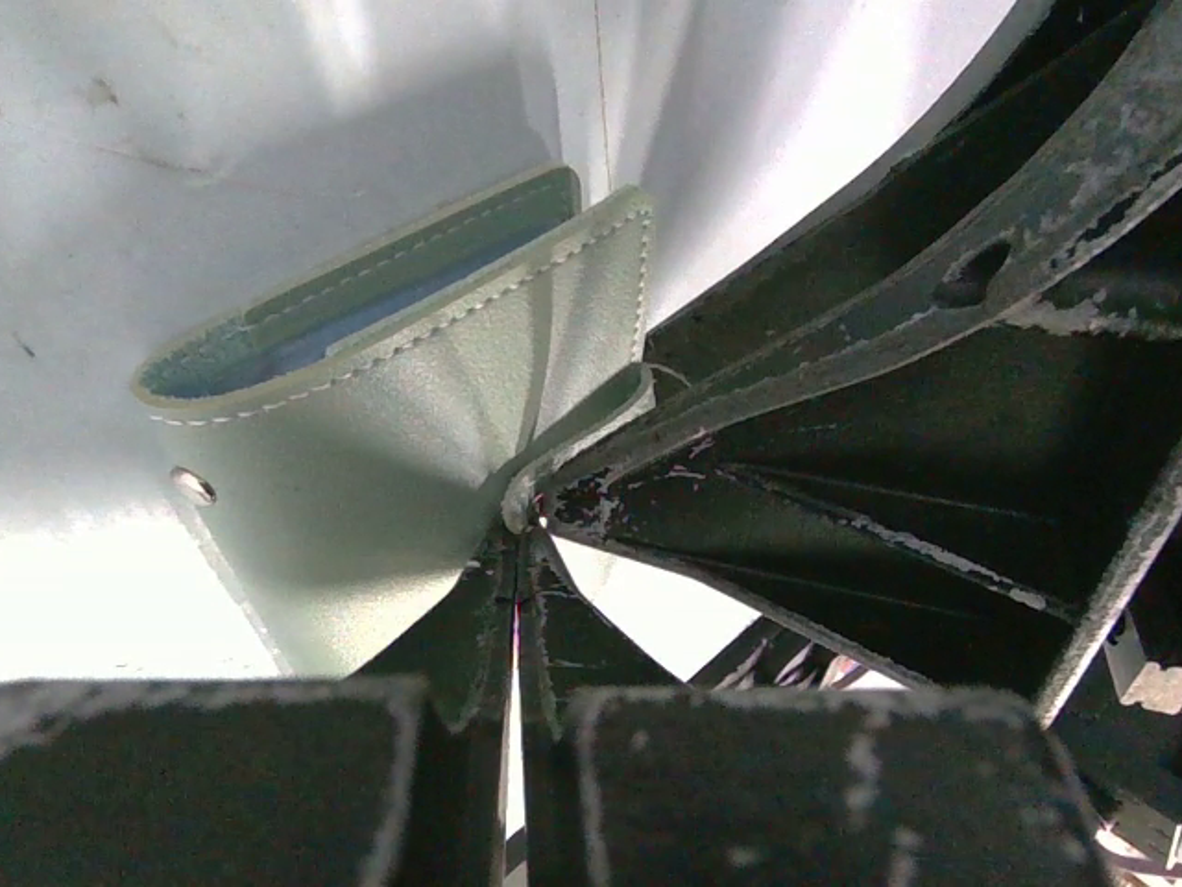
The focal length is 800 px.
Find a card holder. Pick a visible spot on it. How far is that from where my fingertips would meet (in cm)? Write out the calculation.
Where the fingertips would meet: pixel (518, 546), depth ≈ 14.9 cm
Card holder: pixel (372, 405), depth ≈ 11.1 cm
Ahead = object depth - fingertip depth = 11.1 - 14.9 = -3.8 cm
Right of the fingertips ≈ -2.0 cm
Down from the fingertips ≈ -2.4 cm
Distance = √(ahead² + right² + down²) = √((-3.8)² + (-2.0)² + (-2.4)²) = 4.9 cm
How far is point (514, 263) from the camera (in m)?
0.12
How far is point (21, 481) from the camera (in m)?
0.10
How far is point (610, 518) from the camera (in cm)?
13.7
